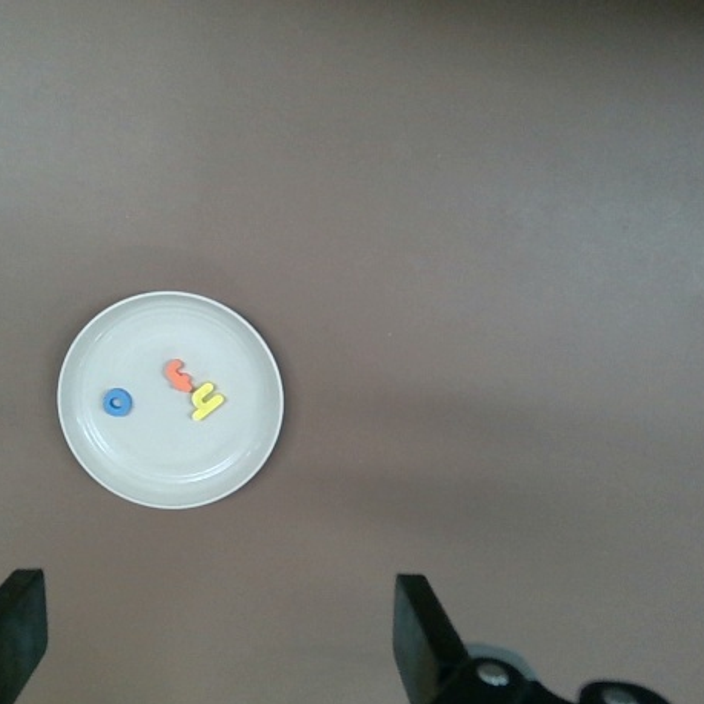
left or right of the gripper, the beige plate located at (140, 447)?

Left.

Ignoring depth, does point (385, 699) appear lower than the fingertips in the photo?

Yes.

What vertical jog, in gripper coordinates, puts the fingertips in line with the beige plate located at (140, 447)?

2.2 in down.

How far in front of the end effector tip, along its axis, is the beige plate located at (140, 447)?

Roughly 15.2 in.

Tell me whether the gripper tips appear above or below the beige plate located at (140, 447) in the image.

Below.

